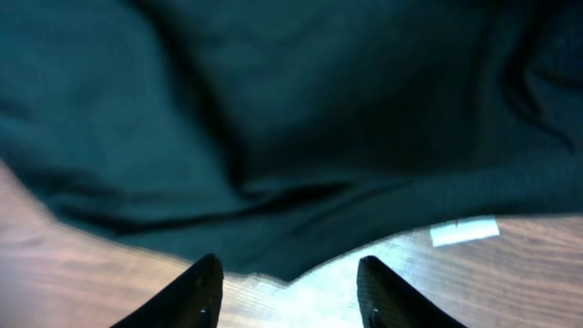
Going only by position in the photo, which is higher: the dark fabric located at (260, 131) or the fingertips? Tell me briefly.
In the photo, the dark fabric located at (260, 131) appears higher than the fingertips.
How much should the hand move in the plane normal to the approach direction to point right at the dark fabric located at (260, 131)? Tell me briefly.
Move 0.6 in to the left and 0.9 in up.
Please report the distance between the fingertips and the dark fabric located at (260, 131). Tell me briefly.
I estimate 3.0 in.
